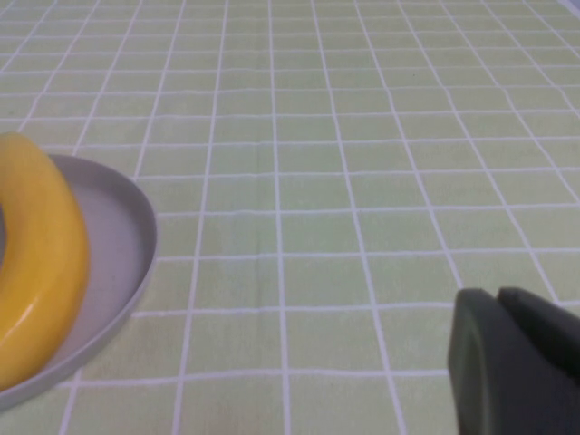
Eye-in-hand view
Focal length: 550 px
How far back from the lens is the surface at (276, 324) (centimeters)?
29.7
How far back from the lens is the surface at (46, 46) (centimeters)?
55.6
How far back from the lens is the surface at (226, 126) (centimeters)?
44.8
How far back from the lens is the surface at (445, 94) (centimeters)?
49.3
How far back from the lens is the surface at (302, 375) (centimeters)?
27.4
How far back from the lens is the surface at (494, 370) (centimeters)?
8.4
